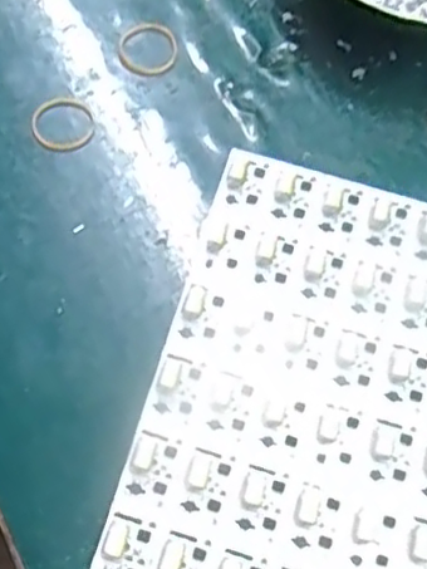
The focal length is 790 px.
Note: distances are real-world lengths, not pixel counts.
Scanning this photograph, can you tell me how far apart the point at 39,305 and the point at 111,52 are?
141mm

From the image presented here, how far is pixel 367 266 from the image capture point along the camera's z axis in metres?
0.359

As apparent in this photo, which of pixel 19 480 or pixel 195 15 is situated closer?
pixel 19 480

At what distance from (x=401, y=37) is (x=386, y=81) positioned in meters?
0.028

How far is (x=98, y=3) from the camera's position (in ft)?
1.351

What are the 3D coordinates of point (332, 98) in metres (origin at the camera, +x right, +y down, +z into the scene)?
(0.057, -0.090, 0.402)

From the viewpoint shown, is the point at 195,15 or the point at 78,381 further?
the point at 195,15

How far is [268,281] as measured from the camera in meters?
0.350

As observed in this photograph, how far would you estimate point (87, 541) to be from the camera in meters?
0.293

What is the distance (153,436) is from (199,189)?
4.73 inches

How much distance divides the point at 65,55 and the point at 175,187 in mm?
90

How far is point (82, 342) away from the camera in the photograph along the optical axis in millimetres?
329

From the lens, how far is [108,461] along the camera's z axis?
306mm

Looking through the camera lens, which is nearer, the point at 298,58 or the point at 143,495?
the point at 143,495

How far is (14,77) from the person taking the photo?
1.258ft

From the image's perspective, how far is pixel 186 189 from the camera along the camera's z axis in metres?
0.368

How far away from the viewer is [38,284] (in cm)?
33.8

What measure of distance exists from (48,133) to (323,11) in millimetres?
158

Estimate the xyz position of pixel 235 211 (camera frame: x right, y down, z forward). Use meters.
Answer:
(0.009, -0.033, 0.365)

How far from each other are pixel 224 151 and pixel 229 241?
50 millimetres

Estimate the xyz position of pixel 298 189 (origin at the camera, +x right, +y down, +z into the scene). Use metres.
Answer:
(0.038, -0.043, 0.372)
